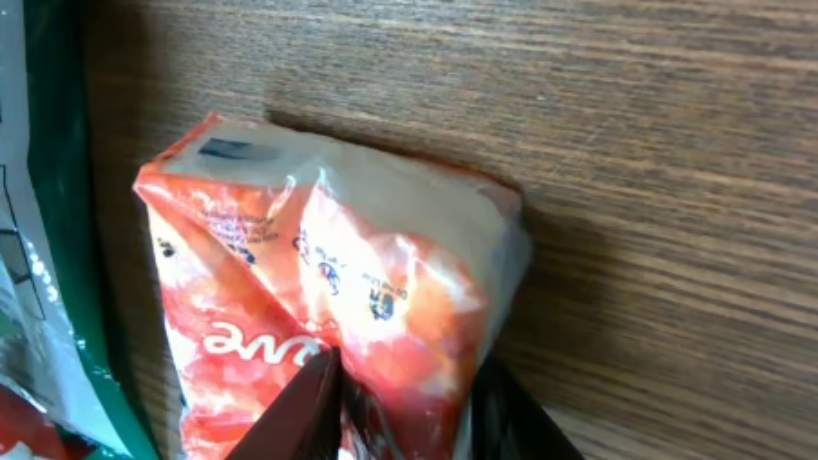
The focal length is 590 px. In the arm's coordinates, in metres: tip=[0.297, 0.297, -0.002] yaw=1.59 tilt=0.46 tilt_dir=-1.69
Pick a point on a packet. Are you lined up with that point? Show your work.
Packet: pixel (333, 245)
Going straight down, the gripper lands at: (405, 381)
Offset right in the picture ≈ -0.007 m
Offset up in the picture ≈ 0.026 m
Picture right, in the arm's axes = (cos(yaw), sin(yaw)) = (cos(1.59), sin(1.59)) = (-0.019, 1.000)
Picture up, in the arm's axes = (-sin(yaw), cos(yaw)) = (-1.000, -0.019)
Move = offset right × picture right + offset up × picture up = -0.007 × (-0.019, 1.000) + 0.026 × (-1.000, -0.019) = (-0.026, -0.007) m
Target = tip + move = (0.297, 0.297) + (-0.026, -0.007) = (0.271, 0.290) m
Distance to move = √((-0.026)² + (-0.007)²) = 0.027 m
Lined up (within 0.02 m)? 0.027 ≥ 0.02, so no
